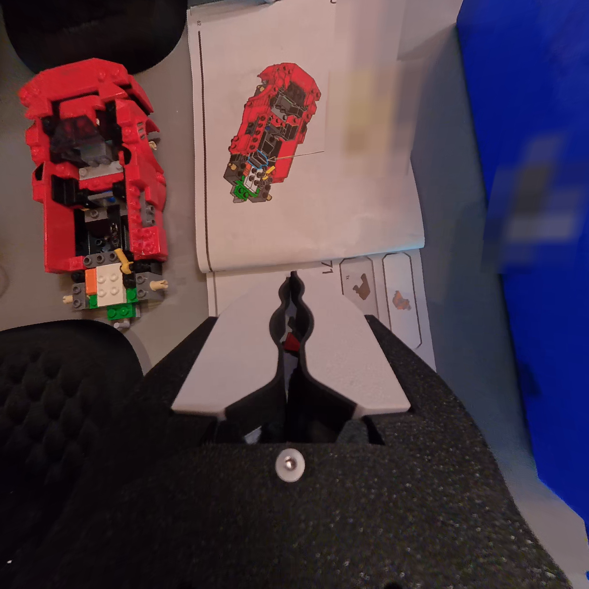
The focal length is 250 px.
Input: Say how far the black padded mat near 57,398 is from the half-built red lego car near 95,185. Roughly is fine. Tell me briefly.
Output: About 125 millimeters apart.
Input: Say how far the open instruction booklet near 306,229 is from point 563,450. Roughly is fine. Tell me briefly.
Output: About 155 millimeters apart.
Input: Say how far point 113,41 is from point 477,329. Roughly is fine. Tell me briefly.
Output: About 283 millimeters apart.
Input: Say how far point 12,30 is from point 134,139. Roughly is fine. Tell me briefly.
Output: About 137 millimeters apart.
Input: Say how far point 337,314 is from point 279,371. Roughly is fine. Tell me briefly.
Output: About 34 millimeters apart.
